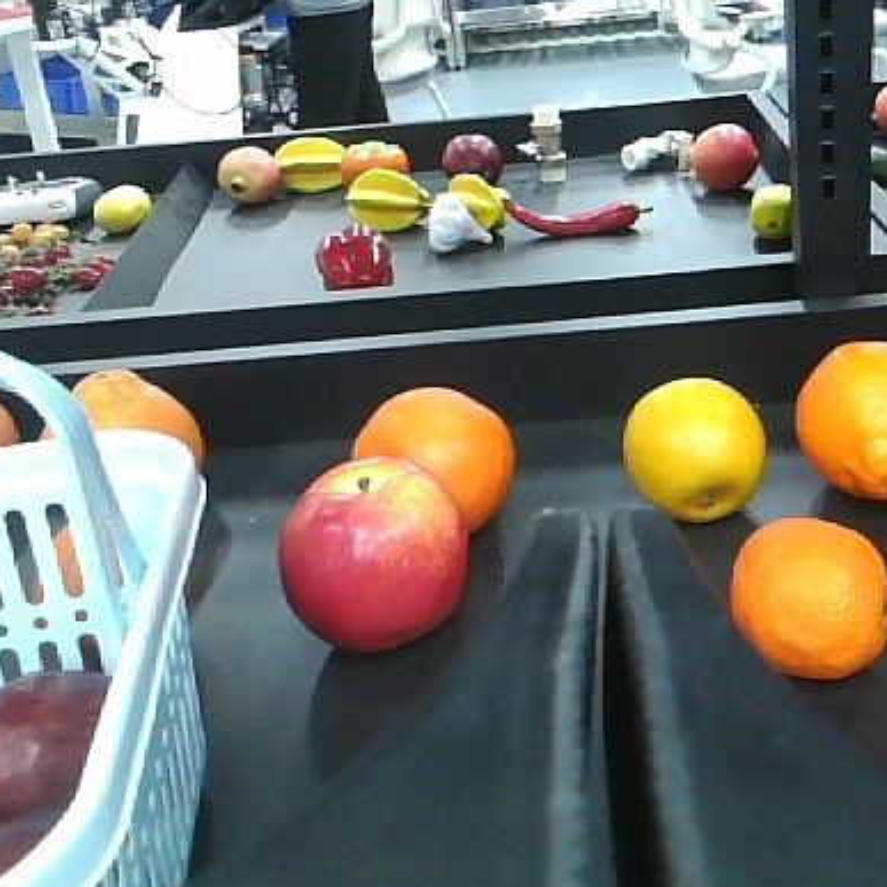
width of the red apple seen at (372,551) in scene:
9.3 cm
